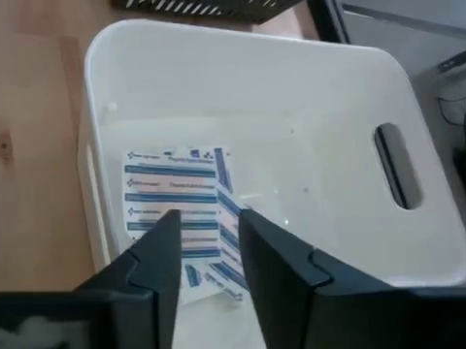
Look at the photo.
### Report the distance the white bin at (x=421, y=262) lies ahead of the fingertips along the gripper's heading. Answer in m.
Around 0.06 metres forward.

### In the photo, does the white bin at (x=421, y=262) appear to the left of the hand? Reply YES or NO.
NO

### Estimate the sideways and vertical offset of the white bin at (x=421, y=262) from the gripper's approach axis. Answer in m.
Move 0.13 metres right and 0.06 metres down.

